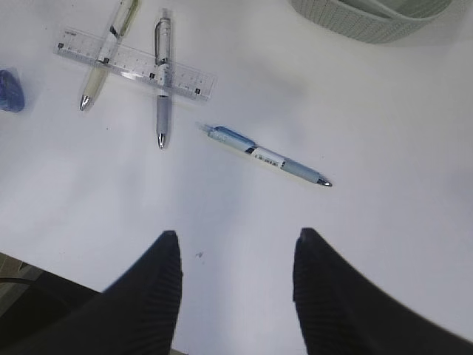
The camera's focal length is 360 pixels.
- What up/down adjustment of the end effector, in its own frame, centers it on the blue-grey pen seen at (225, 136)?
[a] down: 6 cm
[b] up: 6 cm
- a
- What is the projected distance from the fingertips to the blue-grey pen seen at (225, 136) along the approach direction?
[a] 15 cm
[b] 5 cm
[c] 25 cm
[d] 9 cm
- c
